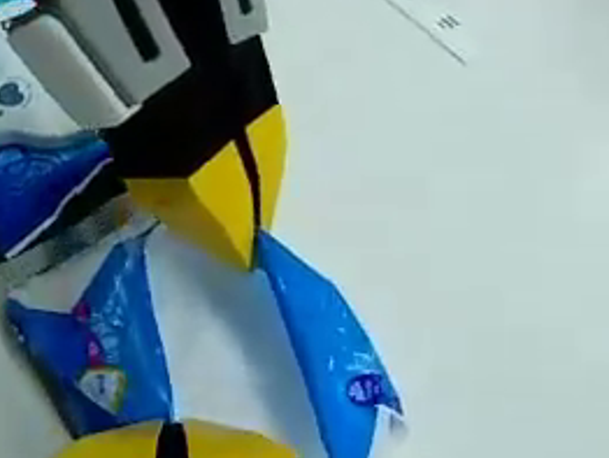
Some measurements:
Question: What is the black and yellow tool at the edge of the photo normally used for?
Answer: Gripping and moving objects

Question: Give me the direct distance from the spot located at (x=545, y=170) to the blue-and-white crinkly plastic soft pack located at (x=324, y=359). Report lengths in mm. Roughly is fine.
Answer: 240

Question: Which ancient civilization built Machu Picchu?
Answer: The Inca

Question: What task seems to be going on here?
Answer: The gripper seems to be picking up or placing a soft plastic package.

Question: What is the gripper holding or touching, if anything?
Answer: It appears to be touching or holding a blue-and-white plastic package between its yellow-tipped fingers.

